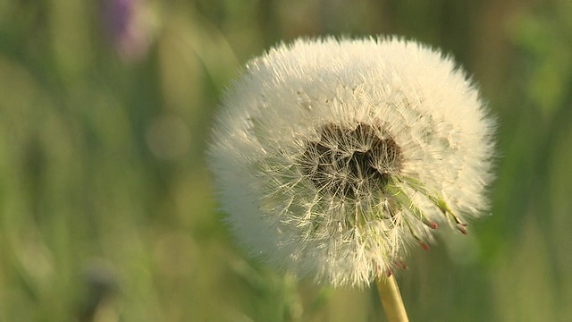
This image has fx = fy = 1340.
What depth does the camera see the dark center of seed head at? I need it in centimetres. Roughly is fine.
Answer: Around 21 cm
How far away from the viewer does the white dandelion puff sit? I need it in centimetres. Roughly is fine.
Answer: Around 21 cm
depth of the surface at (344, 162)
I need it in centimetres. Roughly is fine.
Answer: Around 21 cm
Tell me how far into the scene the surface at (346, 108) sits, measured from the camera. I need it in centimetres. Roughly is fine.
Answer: Around 20 cm
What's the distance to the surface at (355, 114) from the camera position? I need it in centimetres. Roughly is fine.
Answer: Around 20 cm
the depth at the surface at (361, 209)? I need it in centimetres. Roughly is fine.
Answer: Around 21 cm
